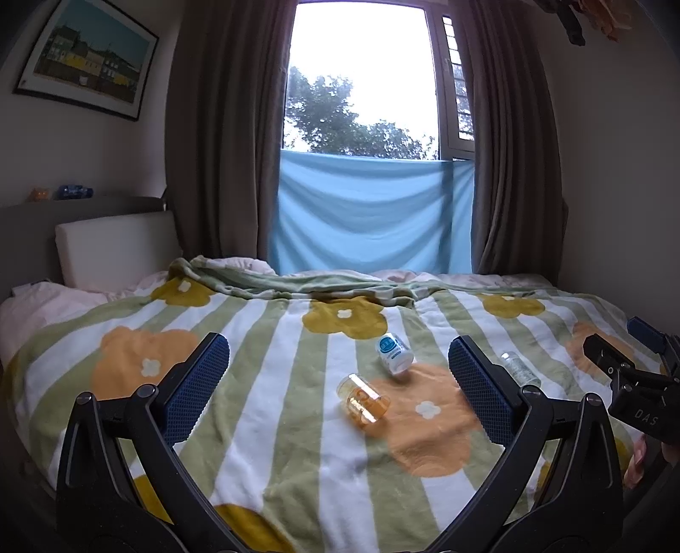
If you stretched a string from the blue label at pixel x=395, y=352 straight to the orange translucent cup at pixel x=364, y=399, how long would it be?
15.7 centimeters

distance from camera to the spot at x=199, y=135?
101.8 centimeters

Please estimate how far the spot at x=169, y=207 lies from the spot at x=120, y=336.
87.0 centimeters

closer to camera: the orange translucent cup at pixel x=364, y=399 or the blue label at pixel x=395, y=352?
The orange translucent cup

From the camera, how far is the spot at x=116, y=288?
65.0 centimeters

